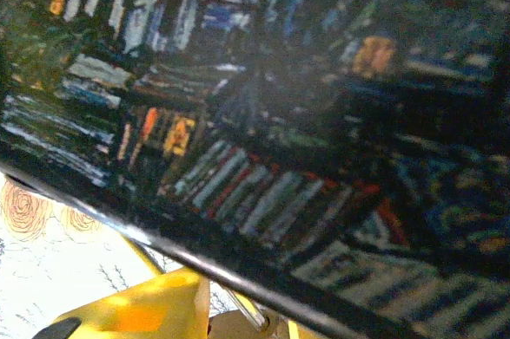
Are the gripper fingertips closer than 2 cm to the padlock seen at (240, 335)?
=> no
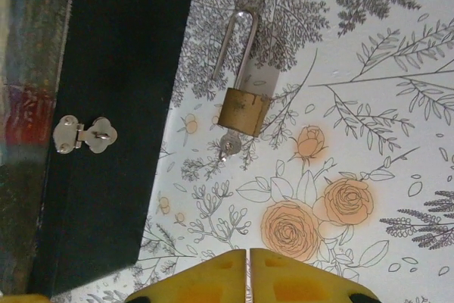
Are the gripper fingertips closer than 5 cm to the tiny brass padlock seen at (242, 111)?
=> no
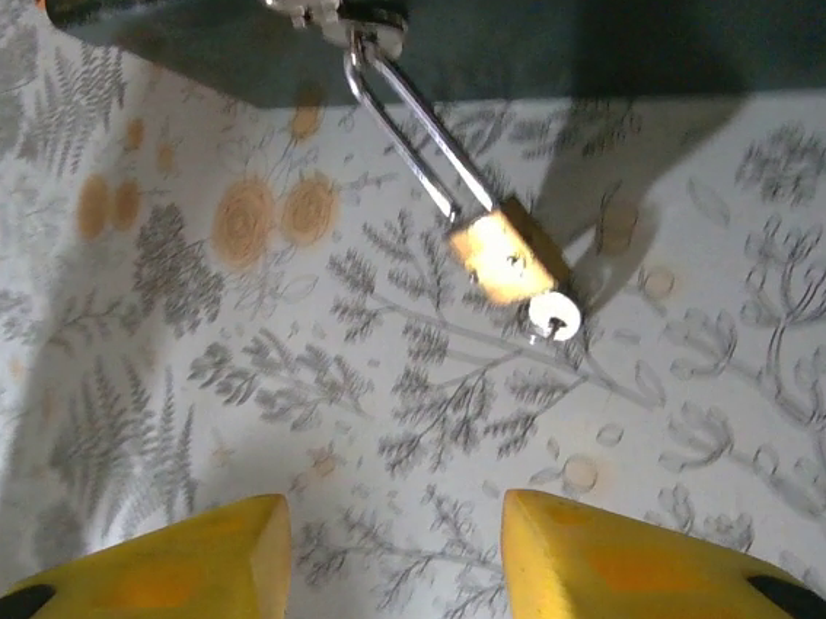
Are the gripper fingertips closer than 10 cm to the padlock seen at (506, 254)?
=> yes
